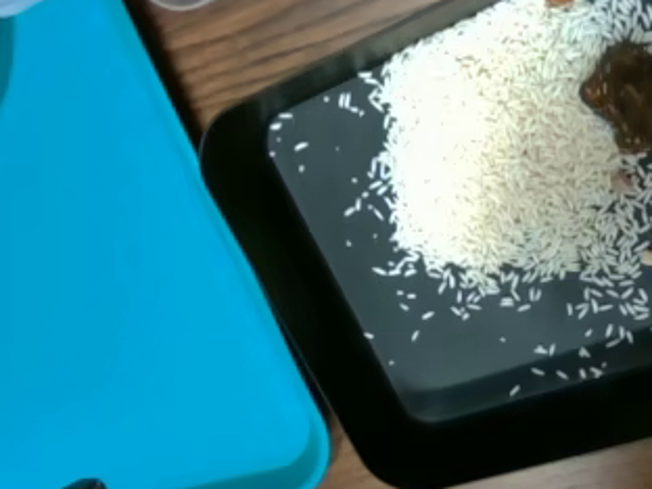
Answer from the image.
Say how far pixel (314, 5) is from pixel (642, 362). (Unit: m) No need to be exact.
0.21 m

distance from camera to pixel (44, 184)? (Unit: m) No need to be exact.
0.35 m

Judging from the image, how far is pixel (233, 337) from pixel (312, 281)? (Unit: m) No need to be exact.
0.06 m

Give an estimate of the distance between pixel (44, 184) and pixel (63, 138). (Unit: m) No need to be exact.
0.03 m

